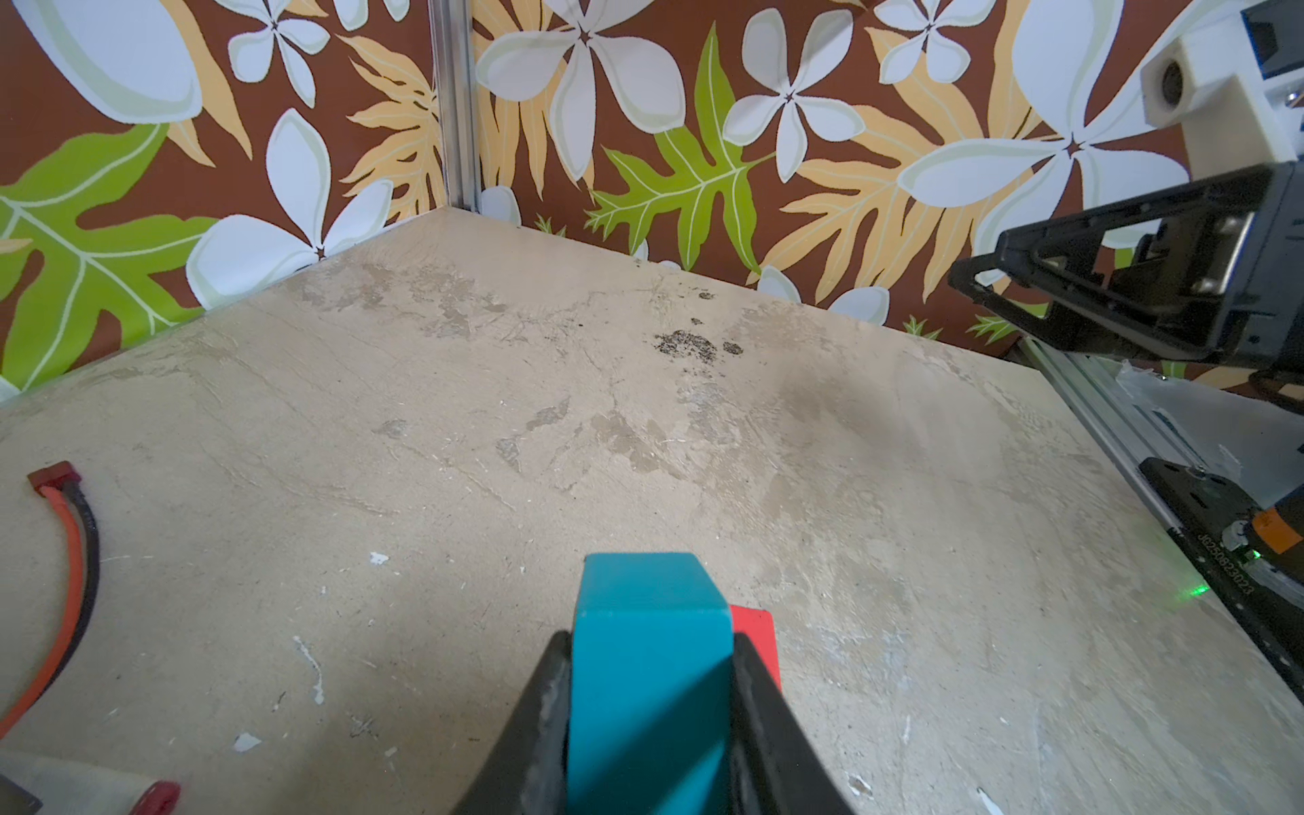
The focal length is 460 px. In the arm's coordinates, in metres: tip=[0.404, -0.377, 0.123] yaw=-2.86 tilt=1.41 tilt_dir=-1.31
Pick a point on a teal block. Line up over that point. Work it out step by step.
Teal block: pixel (649, 678)
Going straight down, the gripper lands: below the image
Offset right in the image ≈ -0.002 m
Offset up in the image ≈ -0.011 m (measured parallel to the ground, though from here the point appears above the landing spot)
Image right, in the arm's axes = (cos(yaw), sin(yaw)) = (cos(-2.86), sin(-2.86)) = (-0.961, -0.278)
Image up, in the arm's axes = (-sin(yaw), cos(yaw)) = (0.278, -0.961)
Move = offset right * image right + offset up * image up = -0.002 * (-0.961, -0.278) + (-0.011) * (0.278, -0.961) = (-0.001, 0.011) m
Goal = tip + move = (0.404, -0.377) + (-0.001, 0.011) = (0.403, -0.366) m
Length of the move = sqrt((-0.001)^2 + 0.011^2) = 0.011 m
Lined up before the move (within 0.02 m)? 0.011 < 0.02, so yes
